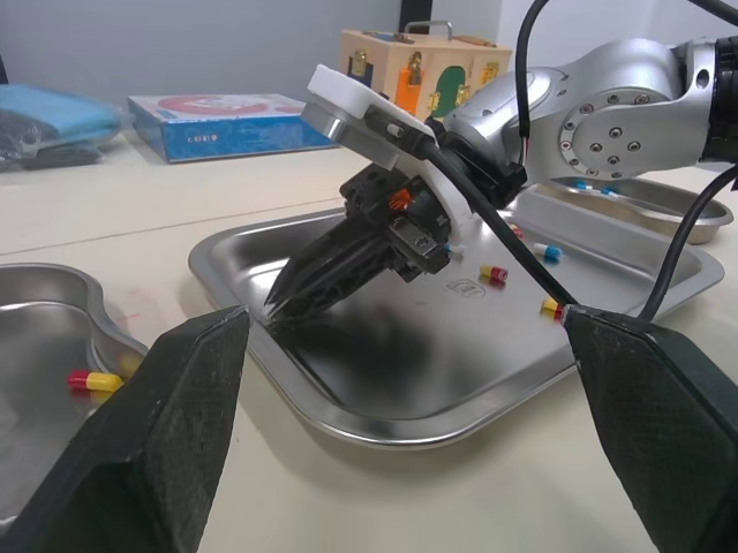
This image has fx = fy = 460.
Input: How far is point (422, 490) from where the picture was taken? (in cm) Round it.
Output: 15 centimetres.
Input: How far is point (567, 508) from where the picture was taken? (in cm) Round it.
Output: 15 centimetres.
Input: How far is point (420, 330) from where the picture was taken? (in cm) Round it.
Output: 24 centimetres.
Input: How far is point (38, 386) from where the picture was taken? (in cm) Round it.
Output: 19 centimetres.
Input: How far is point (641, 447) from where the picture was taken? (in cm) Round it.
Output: 7 centimetres.
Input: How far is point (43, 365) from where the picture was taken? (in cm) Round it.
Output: 20 centimetres.
